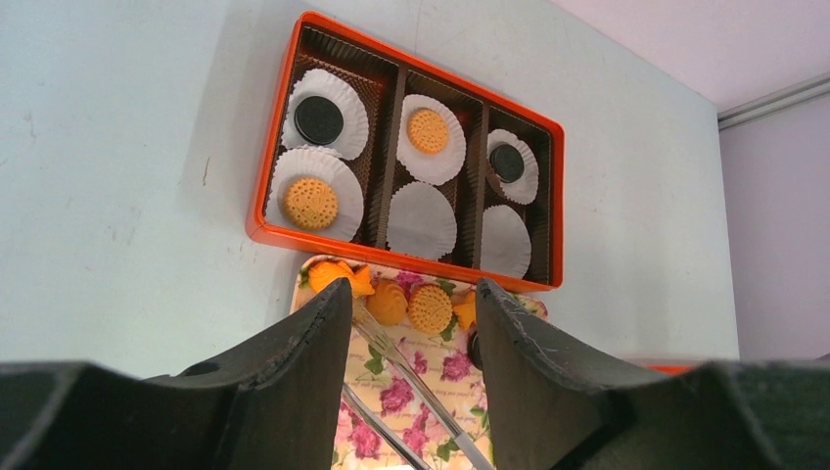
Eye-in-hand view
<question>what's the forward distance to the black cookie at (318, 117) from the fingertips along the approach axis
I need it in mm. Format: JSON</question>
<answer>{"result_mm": 256}</answer>
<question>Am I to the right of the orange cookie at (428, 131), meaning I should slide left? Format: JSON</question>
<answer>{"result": false}</answer>
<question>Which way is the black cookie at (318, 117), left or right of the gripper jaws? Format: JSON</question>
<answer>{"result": "left"}</answer>
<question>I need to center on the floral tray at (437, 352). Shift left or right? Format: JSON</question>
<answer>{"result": "right"}</answer>
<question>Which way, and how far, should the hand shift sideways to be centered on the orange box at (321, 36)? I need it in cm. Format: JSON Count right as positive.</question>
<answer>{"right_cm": -8.5}</answer>
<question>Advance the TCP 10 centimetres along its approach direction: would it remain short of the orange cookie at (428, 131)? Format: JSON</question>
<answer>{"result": true}</answer>
